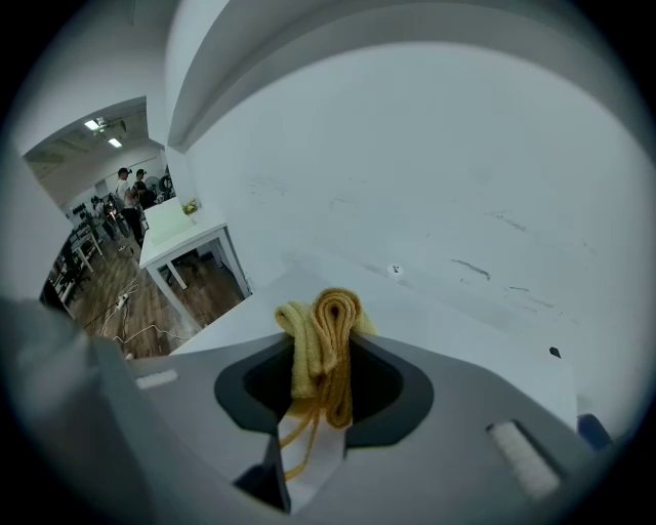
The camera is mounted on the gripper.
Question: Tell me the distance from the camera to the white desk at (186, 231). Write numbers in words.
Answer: thirty-four inches

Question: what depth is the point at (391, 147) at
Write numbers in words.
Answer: eight inches

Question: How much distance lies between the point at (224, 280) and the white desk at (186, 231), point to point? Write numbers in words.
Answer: thirty-three inches

